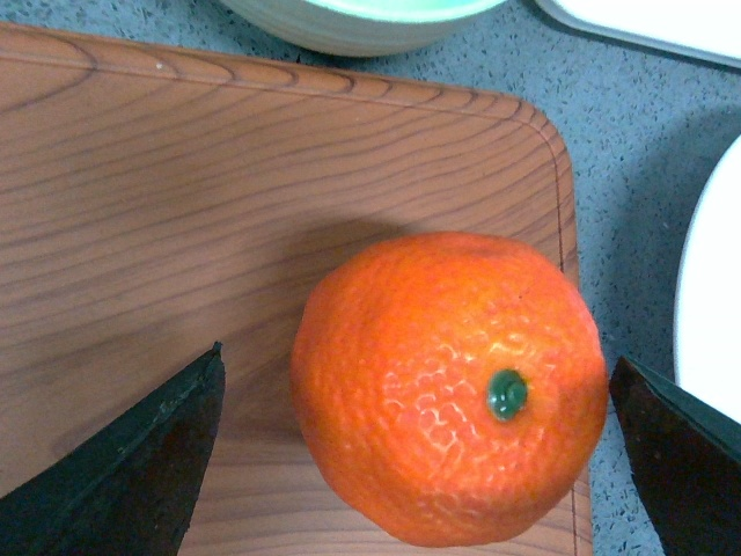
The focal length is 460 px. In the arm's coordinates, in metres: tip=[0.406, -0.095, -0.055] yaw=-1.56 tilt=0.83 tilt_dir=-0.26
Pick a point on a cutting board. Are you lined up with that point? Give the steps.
Cutting board: at (183, 188)
Spot straight below the gripper: (416, 368)
Gap right in the picture ~ -0.057 m
Gap up in the picture ~ 0.055 m
Picture right, in the arm's axes = (cos(yaw), sin(yaw)) = (cos(-1.56), sin(-1.56)) = (0.011, -1.000)
Picture up, in the arm's axes = (-sin(yaw), cos(yaw)) = (1.000, 0.011)
Move = gap right * picture right + gap up * picture up = -0.057 * (0.011, -1.000) + 0.055 * (1.000, 0.011) = (0.054, 0.058) m
Goal = tip + move = (0.406, -0.095) + (0.054, 0.058) = (0.460, -0.037) m
Distance to move = sqrt(0.054**2 + 0.058**2) = 0.079 m
Lined up (within 0.02 m)? 0.079 >= 0.02, so no
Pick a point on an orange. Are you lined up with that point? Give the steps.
Orange: at (433, 321)
Spot straight below the gripper: (416, 368)
Gap right in the picture ~ -0.005 m (as if seen from straight overhead; perspective puts the point's pixel right of the landing spot)
Gap up in the picture ~ 0.007 m
Picture right, in the arm's axes = (cos(yaw), sin(yaw)) = (cos(-1.56), sin(-1.56)) = (0.011, -1.000)
Picture up, in the arm's axes = (-sin(yaw), cos(yaw)) = (1.000, 0.011)
Move = gap right * picture right + gap up * picture up = -0.005 * (0.011, -1.000) + 0.007 * (1.000, 0.011) = (0.007, 0.005) m
Goal = tip + move = (0.406, -0.095) + (0.007, 0.005) = (0.413, -0.090) m
Distance to move = sqrt(0.007**2 + 0.005**2) = 0.009 m
Lined up (within 0.02 m)? 0.009 < 0.02, so yes
